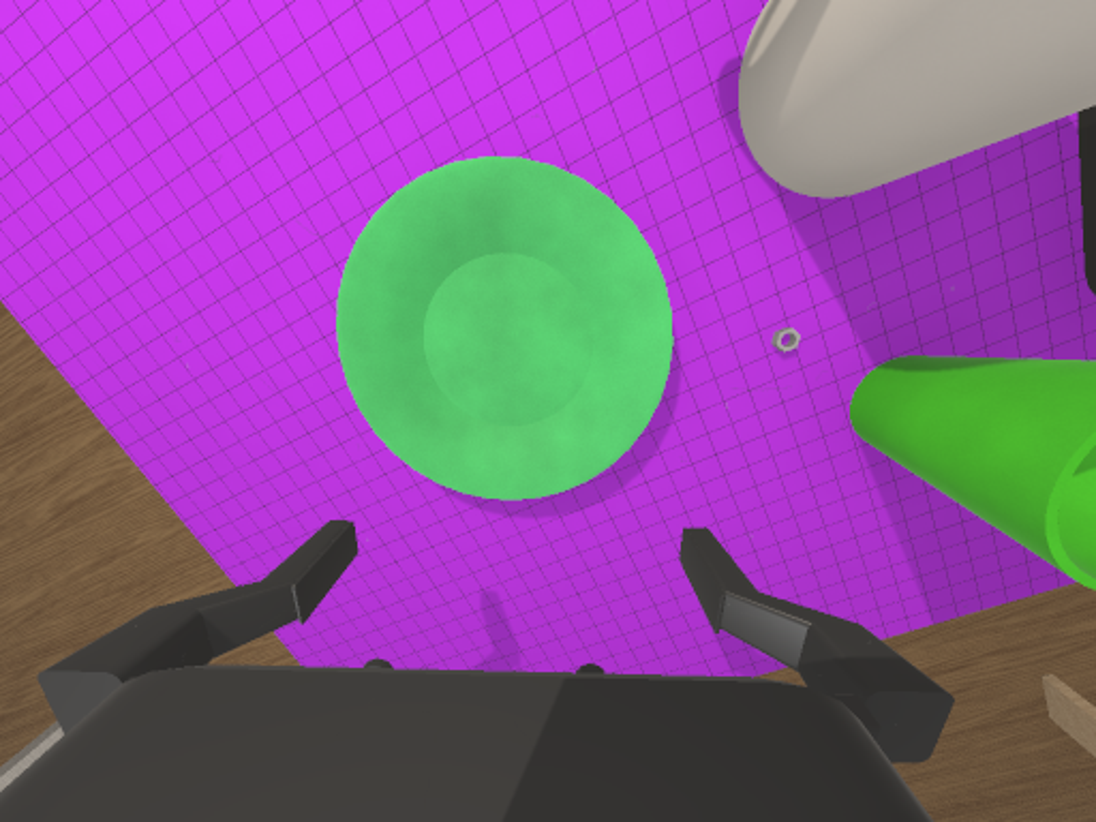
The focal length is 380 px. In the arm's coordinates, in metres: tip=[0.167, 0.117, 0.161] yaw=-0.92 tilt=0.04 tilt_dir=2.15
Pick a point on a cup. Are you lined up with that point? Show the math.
Cup: pixel (996, 444)
Going straight down, the gripper lands at: (536, 454)
Offset right in the image ≈ 0.147 m
Offset up in the image ≈ 0.034 m
Image right, in the arm's axes = (cos(yaw), sin(yaw)) = (cos(-0.92), sin(-0.92)) = (0.606, -0.796)
Image up, in the arm's axes = (-sin(yaw), cos(yaw)) = (0.796, 0.606)
Move = offset right * image right + offset up * image up = 0.147 * (0.606, -0.796) + 0.034 * (0.796, 0.606) = (0.116, -0.096) m
Target = tip + move = (0.167, 0.117) + (0.116, -0.096) = (0.283, 0.021) m
Distance to move = sqrt(0.116^2 + (-0.096)^2) = 0.151 m
Lined up (within 0.02 m)? 0.151 >= 0.02, so no
